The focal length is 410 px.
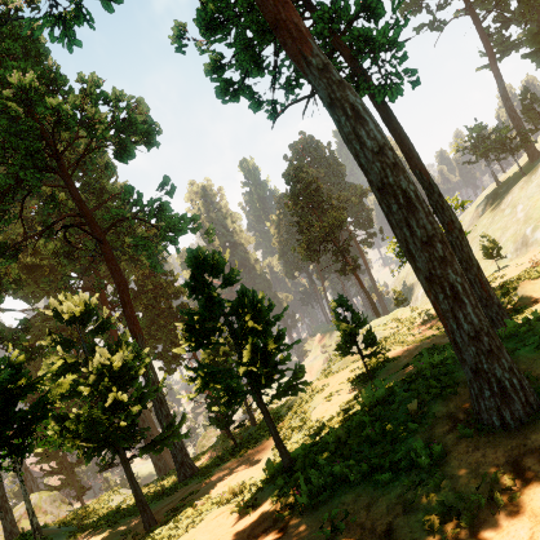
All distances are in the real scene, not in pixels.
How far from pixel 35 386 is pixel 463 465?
8514 millimetres

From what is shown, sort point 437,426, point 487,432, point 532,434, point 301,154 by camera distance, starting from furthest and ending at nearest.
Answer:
point 301,154 → point 437,426 → point 487,432 → point 532,434

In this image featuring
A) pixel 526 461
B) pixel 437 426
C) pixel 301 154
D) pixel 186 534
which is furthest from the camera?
pixel 301 154

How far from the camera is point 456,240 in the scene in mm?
14118

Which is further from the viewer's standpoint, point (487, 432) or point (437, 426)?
point (437, 426)

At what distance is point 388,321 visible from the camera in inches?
1493

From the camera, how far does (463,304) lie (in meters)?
7.06

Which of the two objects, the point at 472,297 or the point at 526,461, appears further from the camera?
the point at 472,297

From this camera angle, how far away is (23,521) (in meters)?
37.2

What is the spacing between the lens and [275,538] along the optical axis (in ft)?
26.6

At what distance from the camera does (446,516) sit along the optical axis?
19.7 ft

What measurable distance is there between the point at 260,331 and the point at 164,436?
754cm

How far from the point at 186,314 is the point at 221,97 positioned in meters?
10.2

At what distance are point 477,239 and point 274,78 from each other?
4298cm

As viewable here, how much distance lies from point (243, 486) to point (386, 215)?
10.6 metres

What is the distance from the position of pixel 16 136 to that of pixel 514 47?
65.6 meters

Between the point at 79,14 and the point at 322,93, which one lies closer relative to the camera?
the point at 322,93

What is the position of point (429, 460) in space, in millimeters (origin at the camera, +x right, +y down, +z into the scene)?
(2691, 3207, 6989)

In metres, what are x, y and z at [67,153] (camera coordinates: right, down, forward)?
(-16.80, -9.74, 34.36)

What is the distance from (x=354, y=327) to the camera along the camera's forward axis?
54.0ft

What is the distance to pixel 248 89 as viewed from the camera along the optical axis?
1803cm

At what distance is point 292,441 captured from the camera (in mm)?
15006

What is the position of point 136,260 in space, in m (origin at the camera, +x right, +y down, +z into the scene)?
(-11.73, -0.87, 36.38)
